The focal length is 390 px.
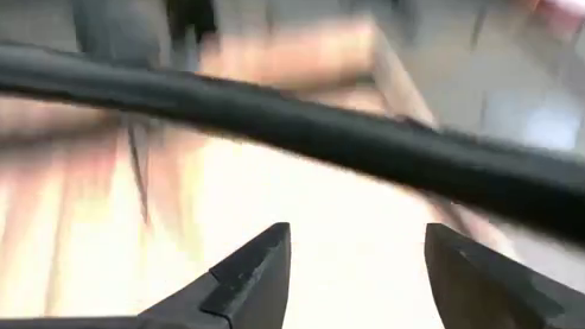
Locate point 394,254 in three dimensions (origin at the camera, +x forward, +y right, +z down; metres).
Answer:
(0.442, 0.121, 0.106)

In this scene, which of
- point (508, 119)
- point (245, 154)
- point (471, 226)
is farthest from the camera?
point (508, 119)

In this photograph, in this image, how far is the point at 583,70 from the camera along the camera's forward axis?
1933mm

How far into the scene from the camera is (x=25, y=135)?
620mm

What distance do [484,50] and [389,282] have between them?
2094mm

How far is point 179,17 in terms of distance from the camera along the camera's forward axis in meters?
0.820

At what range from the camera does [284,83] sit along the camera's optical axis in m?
0.664

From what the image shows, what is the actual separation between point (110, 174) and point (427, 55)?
1.939 m

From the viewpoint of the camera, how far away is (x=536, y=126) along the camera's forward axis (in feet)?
5.497

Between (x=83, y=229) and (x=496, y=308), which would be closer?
(x=496, y=308)

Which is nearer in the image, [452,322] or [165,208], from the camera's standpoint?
[452,322]

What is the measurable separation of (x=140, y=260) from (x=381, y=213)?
29.7 centimetres

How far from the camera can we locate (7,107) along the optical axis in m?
0.673

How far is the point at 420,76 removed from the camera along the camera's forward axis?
197.6 centimetres

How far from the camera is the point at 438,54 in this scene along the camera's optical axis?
209.6cm

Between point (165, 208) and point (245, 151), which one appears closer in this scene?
point (165, 208)

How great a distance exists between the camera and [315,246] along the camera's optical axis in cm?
45.8

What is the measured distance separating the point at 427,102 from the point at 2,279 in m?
1.746

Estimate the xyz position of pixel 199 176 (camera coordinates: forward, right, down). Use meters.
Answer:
(0.545, -0.127, 0.017)

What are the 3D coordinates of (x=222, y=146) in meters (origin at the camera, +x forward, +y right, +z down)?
(0.581, -0.102, -0.026)

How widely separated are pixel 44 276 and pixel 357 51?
589 millimetres

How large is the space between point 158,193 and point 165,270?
119 mm

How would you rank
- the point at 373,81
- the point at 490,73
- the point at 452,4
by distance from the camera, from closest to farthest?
the point at 373,81 < the point at 490,73 < the point at 452,4
